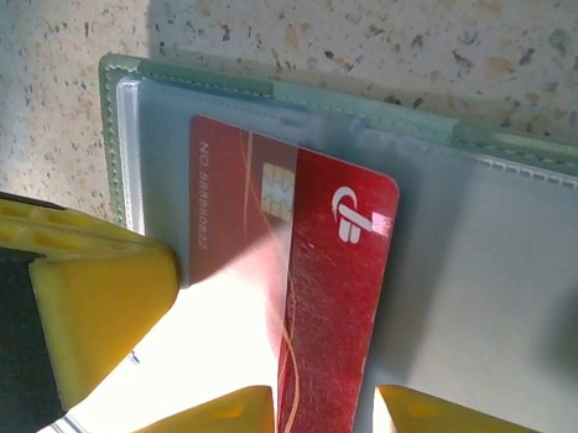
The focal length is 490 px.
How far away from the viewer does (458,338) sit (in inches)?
3.45

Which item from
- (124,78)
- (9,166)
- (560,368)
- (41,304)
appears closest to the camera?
(560,368)

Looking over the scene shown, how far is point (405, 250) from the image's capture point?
0.090m

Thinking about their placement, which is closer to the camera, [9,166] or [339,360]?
[339,360]

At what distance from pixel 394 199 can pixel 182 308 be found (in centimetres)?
8.0

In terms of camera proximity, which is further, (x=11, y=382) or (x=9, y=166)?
(x=9, y=166)

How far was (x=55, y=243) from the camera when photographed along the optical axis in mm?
113

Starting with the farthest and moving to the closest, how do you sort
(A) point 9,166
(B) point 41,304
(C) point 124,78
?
(A) point 9,166
(C) point 124,78
(B) point 41,304

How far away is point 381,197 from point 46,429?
0.273 metres

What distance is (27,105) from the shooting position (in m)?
0.185

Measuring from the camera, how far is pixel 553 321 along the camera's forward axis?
0.247 feet

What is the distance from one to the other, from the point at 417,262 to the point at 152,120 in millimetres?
77

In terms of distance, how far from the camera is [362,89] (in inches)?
3.78

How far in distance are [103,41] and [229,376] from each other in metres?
0.104

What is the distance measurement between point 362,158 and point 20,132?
6.25 inches

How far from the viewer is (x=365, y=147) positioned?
9.1 centimetres

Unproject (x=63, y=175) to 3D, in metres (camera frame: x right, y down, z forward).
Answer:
(-0.083, -0.015, 0.183)

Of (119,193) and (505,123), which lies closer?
(505,123)

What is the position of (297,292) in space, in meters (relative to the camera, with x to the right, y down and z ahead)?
(0.002, 0.017, 0.106)

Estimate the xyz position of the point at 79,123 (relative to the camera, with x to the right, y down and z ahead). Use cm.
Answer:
(-6.9, -3.1, 16.6)

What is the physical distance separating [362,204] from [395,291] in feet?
0.062

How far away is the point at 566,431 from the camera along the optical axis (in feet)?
0.257

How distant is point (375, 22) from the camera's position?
90 mm
